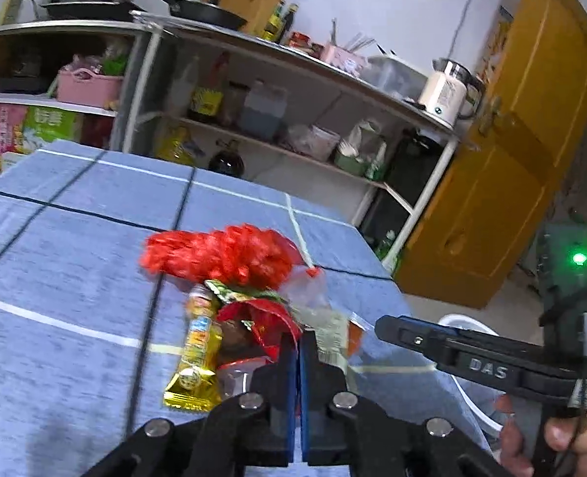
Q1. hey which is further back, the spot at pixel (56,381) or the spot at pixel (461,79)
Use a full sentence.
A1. Between the spot at pixel (56,381) and the spot at pixel (461,79), the more distant from the lens is the spot at pixel (461,79).

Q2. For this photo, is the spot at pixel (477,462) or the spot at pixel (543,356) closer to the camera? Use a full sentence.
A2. The nearer to the camera, of the spot at pixel (477,462) and the spot at pixel (543,356), is the spot at pixel (477,462).

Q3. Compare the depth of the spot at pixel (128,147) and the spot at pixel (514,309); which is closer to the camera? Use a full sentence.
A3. Looking at the spot at pixel (128,147) and the spot at pixel (514,309), what sits nearer the lens is the spot at pixel (128,147).

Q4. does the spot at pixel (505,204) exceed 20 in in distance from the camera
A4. yes

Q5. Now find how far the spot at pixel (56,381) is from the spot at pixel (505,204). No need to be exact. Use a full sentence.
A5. The spot at pixel (56,381) lies at a distance from the spot at pixel (505,204) of about 62 in.

